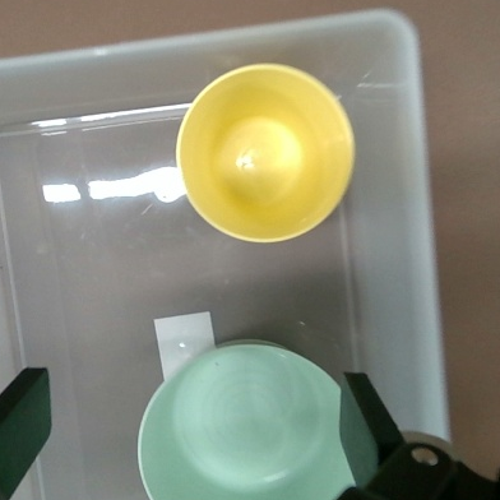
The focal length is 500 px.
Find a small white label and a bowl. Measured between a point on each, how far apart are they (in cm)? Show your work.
Small white label: pixel (183, 336), depth ≈ 30.9 cm
Bowl: pixel (265, 144), depth ≈ 29.7 cm
Difference in the image plane ≈ 12.8 cm
Depth difference = 30.9 - 29.7 = 1.2 cm
Total distance = sqrt(difference in the image plane^2 + depth difference^2) = sqrt(12.8^2 + 1.2^2) = 12.9 cm
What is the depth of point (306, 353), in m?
0.307
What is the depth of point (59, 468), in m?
0.316
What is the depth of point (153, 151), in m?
0.303
